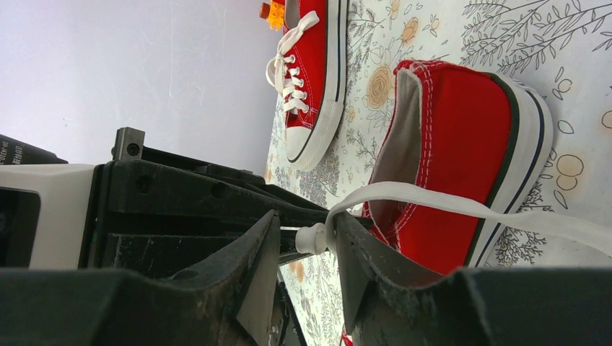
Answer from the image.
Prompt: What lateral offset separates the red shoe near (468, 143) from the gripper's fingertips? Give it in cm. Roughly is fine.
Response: right: 7 centimetres

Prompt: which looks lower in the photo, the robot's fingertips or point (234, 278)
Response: point (234, 278)

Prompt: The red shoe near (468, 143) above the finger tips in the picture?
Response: yes

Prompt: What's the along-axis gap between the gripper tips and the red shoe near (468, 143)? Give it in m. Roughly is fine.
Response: 0.02 metres

